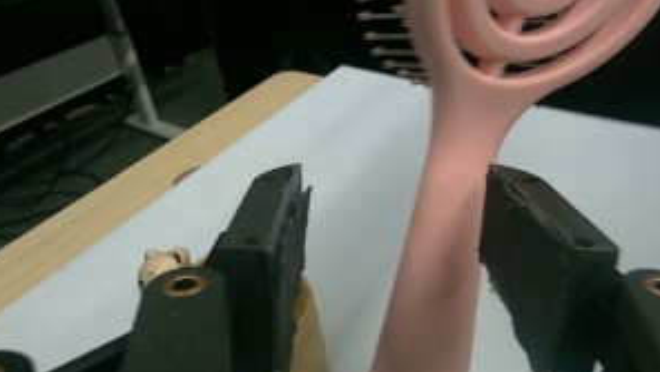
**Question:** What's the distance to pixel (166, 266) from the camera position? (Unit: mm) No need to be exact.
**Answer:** 229 millimeters.

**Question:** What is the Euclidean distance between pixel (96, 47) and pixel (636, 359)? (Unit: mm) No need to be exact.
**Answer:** 1923 millimeters.

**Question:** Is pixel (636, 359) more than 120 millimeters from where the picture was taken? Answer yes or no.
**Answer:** No.

